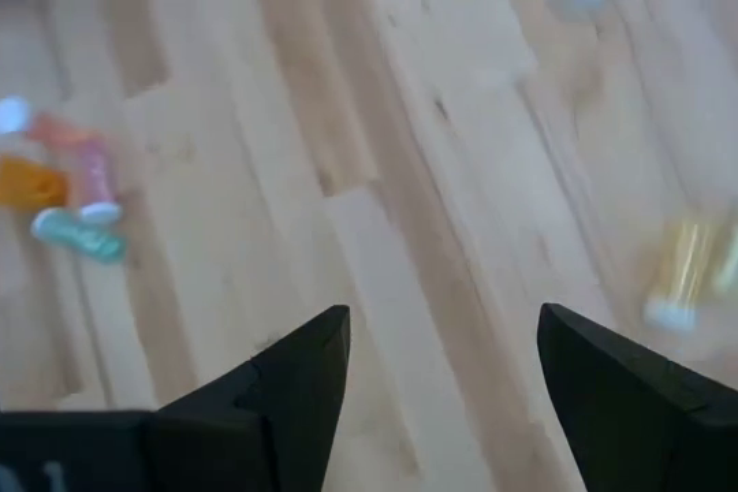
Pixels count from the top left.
> How much farther forward along the gripper's axis is the bottle at 6,179 than the fingertips? Reply in plain English.
It's 21.6 cm.
> Q: lateral offset of the bottle at 6,179 from the end effector's fingertips. Reply in plain English.
Roughly 29.8 cm to the left.
